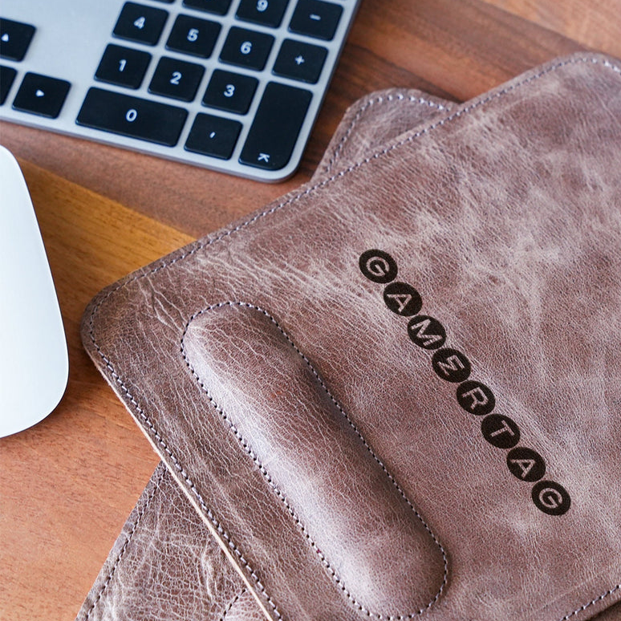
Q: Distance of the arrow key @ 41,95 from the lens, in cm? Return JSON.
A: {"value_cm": 49.9}
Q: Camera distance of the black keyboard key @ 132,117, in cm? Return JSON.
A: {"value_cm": 49.7}
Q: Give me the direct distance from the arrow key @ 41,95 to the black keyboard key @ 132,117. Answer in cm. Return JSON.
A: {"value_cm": 3.2}
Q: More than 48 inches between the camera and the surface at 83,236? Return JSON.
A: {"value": false}
